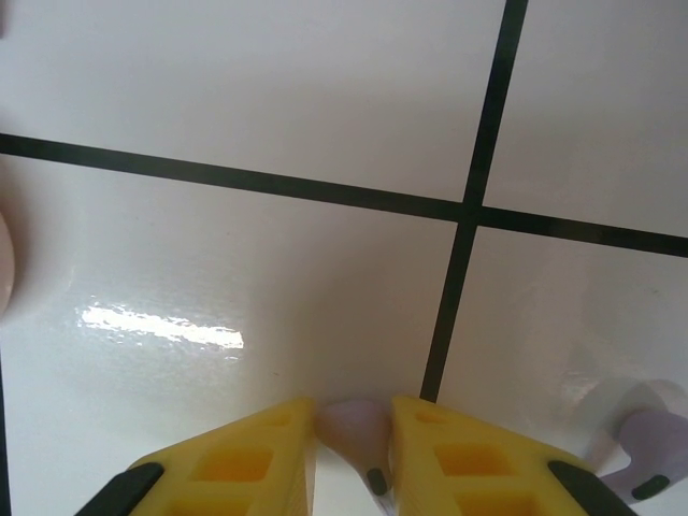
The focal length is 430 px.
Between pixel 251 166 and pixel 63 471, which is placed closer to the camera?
pixel 251 166

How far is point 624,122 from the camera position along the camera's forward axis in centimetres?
7.9

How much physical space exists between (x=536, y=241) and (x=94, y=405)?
0.347ft

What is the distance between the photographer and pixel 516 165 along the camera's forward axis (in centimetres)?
8.2

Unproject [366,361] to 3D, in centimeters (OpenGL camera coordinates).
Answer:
(0.5, -2.2, -9.4)

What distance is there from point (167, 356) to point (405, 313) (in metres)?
0.054

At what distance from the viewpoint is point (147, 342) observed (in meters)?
0.094

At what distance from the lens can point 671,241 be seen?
0.278 ft

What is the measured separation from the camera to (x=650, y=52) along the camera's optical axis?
76 mm

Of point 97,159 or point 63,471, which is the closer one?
point 97,159

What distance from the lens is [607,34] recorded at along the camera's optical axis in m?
0.075

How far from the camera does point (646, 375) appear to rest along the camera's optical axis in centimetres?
9.2

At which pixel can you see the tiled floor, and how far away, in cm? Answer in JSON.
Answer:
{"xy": [270, 108], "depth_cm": 8.0}

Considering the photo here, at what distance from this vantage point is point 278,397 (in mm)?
97

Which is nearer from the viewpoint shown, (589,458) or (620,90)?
(620,90)

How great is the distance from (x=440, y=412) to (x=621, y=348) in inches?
1.75

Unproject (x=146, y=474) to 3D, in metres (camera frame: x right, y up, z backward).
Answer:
(-0.029, -0.031, -0.062)
